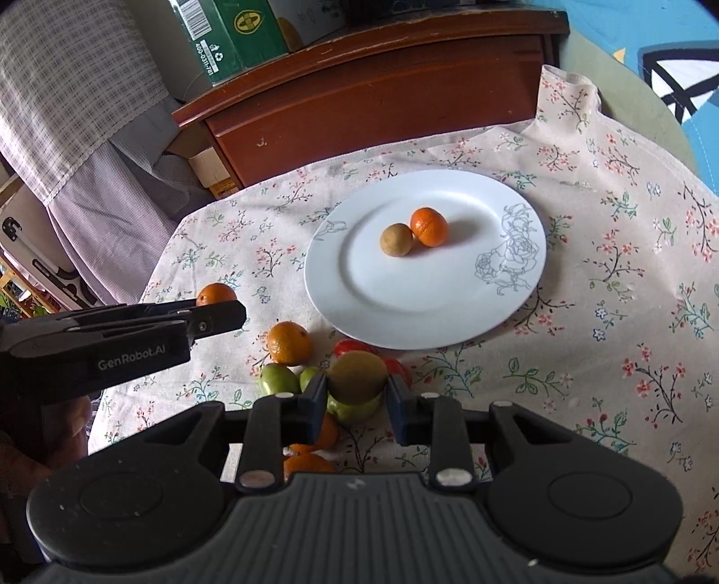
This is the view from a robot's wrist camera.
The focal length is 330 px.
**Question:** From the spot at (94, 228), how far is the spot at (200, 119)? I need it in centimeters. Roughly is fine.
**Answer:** 38 centimeters

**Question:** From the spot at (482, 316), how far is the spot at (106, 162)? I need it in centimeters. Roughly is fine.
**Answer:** 64 centimeters

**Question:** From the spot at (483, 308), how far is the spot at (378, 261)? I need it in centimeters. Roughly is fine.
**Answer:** 10 centimeters

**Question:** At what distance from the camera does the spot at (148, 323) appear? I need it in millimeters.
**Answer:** 133 millimeters

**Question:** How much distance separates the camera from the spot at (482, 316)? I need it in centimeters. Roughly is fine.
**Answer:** 21 centimeters

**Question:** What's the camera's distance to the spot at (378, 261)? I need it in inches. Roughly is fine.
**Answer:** 11 inches

